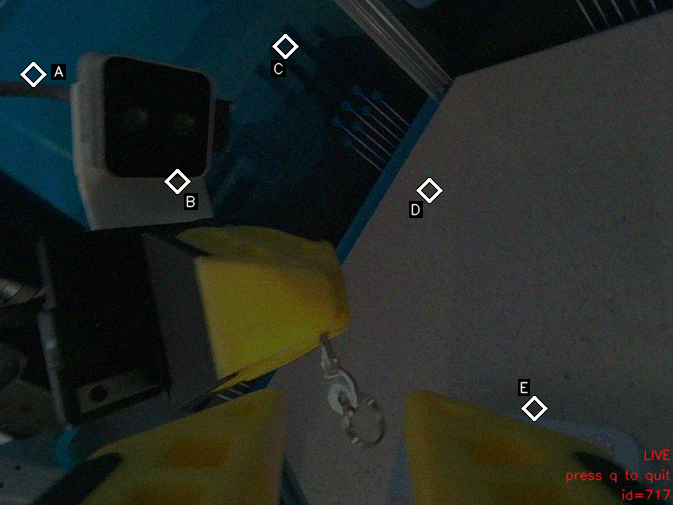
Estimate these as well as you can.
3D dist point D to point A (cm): 60.3
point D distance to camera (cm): 64.9
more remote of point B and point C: point C
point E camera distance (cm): 34.8
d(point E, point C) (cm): 67.6
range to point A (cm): 58.1
